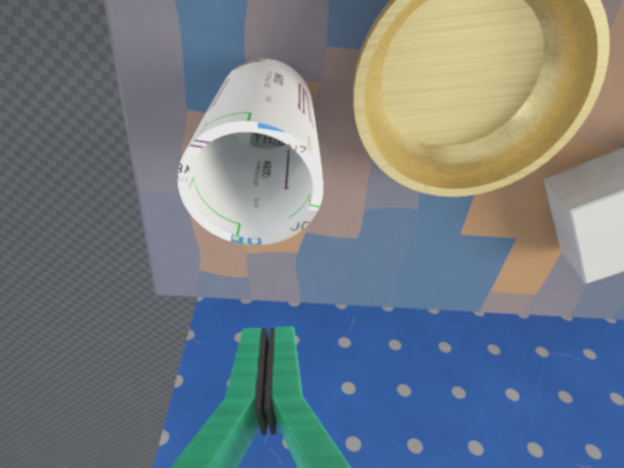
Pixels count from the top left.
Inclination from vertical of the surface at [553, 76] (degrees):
42
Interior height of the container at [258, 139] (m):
0.060
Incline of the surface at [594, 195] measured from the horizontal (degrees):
89
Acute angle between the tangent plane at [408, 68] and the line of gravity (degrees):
90
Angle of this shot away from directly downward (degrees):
38
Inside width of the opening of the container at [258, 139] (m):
0.038
